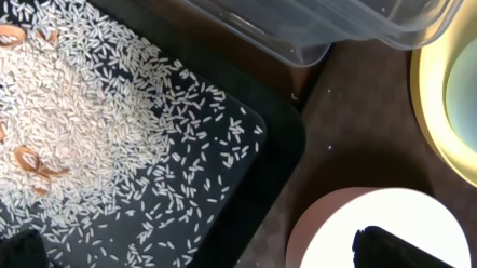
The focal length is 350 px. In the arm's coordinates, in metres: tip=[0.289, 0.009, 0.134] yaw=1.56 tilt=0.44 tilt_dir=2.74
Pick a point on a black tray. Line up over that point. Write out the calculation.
Black tray: pixel (271, 159)
Spot straight below the gripper: (158, 162)
Gap right in the picture ≈ 0.075 m
Gap up in the picture ≈ 0.003 m
Picture right, in the arm's axes = (cos(yaw), sin(yaw)) = (cos(1.56), sin(1.56)) = (0.011, 1.000)
Picture up, in the arm's axes = (-sin(yaw), cos(yaw)) = (-1.000, 0.011)
Move = gap right × picture right + gap up × picture up = 0.075 × (0.011, 1.000) + 0.003 × (-1.000, 0.011) = (-0.002, 0.075) m
New position = tip + move = (0.289, 0.009) + (-0.002, 0.075) = (0.287, 0.084) m
Distance to move = √((-0.002)² + 0.075²) = 0.075 m
Lined up before moving (within 0.02 m)? 0.075 ≥ 0.02, so no
